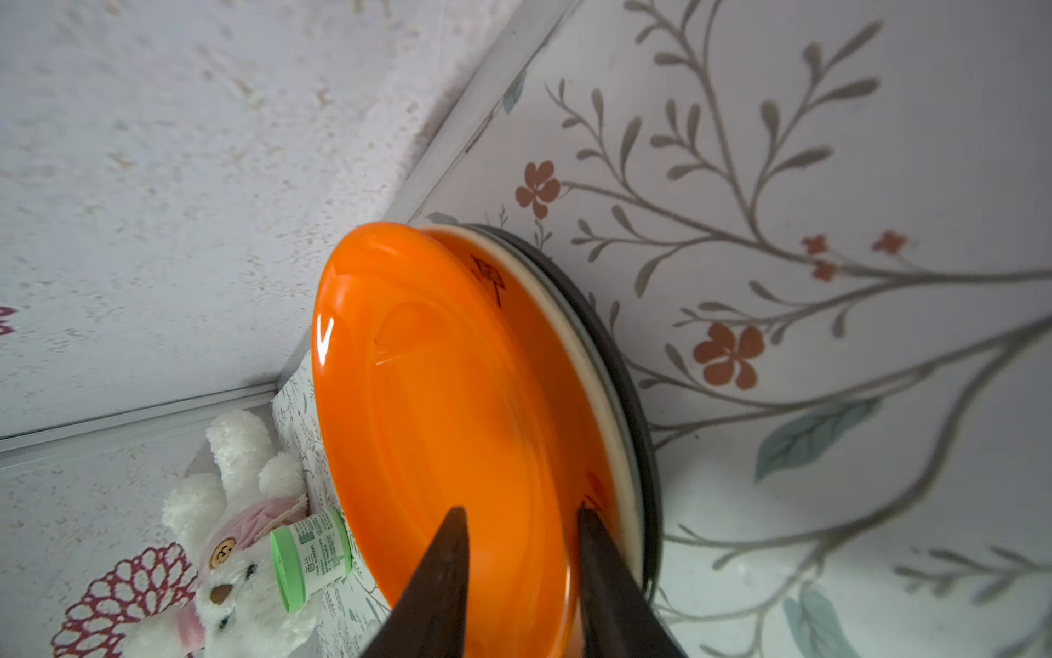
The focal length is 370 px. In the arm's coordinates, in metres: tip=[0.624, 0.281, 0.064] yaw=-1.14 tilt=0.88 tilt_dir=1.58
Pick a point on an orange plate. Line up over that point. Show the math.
Orange plate: at (432, 399)
Where the gripper would land: (607, 479)
Gap right in the picture ≈ -0.076 m
Gap up in the picture ≈ 0.010 m
Picture right, in the arm's axes = (cos(yaw), sin(yaw)) = (cos(-1.14), sin(-1.14)) = (0.418, -0.909)
Picture up, in the arm's axes = (-sin(yaw), cos(yaw)) = (0.909, 0.418)
Move = gap right × picture right + gap up × picture up = -0.076 × (0.418, -0.909) + 0.010 × (0.909, 0.418) = (-0.023, 0.073) m
New position = tip + move = (0.624, 0.281) + (-0.023, 0.073) = (0.601, 0.354) m
Distance to move = √((-0.023)² + 0.073²) = 0.077 m
Already lined up (within 0.02 m)? 0.077 ≥ 0.02, so no
